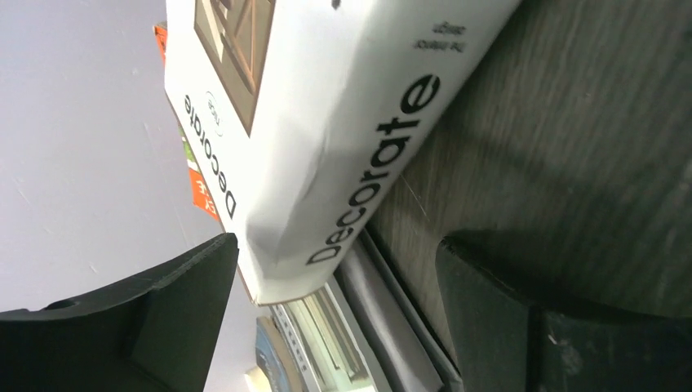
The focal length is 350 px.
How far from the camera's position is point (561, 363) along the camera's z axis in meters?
0.066

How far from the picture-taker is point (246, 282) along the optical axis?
17.0 centimetres

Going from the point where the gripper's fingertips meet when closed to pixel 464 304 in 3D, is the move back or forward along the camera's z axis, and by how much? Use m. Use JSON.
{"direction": "back", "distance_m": 0.033}

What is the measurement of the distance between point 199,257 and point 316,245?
0.144ft

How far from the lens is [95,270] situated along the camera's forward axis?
0.466 meters

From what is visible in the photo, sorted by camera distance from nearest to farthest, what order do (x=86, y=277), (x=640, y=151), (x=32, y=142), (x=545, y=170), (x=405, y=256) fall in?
(x=640, y=151)
(x=545, y=170)
(x=405, y=256)
(x=32, y=142)
(x=86, y=277)

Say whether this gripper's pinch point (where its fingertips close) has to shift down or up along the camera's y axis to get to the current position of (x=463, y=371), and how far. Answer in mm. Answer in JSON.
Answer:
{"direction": "down", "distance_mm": 39}

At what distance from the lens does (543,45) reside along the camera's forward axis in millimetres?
90

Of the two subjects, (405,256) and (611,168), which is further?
(405,256)

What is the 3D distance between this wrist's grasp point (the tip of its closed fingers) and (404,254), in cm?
4.9

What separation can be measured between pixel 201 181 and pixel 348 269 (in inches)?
9.77

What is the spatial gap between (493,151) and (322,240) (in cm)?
6.9

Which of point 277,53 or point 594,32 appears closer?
point 594,32

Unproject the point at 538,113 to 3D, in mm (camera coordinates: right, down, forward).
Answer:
(54, -24, 96)

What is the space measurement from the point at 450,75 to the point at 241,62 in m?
0.074

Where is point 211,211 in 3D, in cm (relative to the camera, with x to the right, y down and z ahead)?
(-14.3, 1.2, 38.9)

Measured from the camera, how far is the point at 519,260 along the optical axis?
118mm

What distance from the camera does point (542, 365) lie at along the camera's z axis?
72mm

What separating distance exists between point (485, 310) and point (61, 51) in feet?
1.401

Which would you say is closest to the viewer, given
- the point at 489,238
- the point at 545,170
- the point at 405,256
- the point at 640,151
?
the point at 640,151

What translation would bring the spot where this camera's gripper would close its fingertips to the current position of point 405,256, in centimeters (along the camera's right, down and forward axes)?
(3.6, 1.0, 3.1)

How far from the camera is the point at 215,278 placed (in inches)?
4.99

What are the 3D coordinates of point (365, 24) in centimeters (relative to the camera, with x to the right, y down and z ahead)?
(0.5, -3.7, 7.3)

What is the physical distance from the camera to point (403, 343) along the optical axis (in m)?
0.169

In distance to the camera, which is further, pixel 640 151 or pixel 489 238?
pixel 489 238

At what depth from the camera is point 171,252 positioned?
51.0 cm
